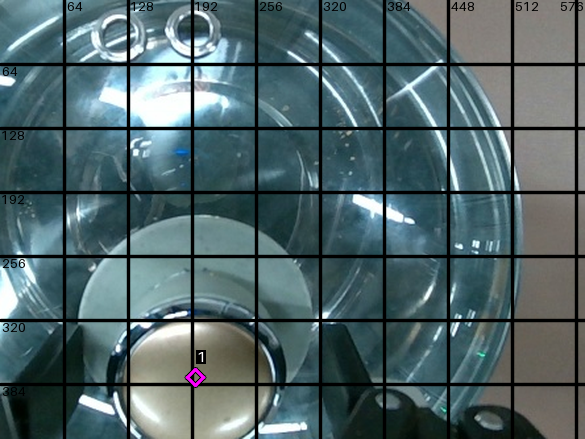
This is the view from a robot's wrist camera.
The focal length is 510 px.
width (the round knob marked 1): 3.9 centimeters
